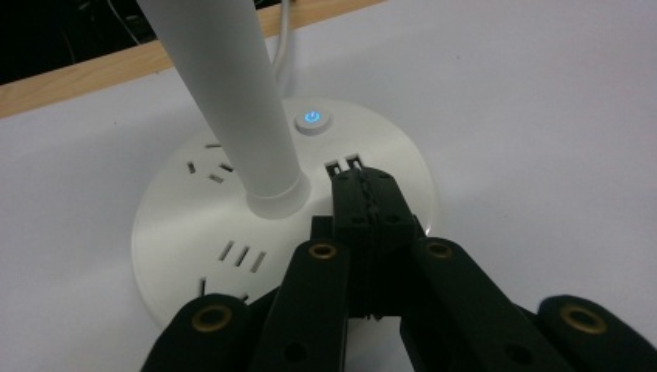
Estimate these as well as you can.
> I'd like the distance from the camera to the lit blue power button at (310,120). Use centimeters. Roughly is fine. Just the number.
15
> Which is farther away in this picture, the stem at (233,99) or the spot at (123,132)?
spot at (123,132)
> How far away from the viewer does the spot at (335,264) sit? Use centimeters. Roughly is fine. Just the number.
7
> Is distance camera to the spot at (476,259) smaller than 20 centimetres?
Yes
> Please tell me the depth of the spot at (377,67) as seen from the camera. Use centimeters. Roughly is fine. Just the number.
22
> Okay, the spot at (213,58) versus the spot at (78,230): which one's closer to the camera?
spot at (213,58)
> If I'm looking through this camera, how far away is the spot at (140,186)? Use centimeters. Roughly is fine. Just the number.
18
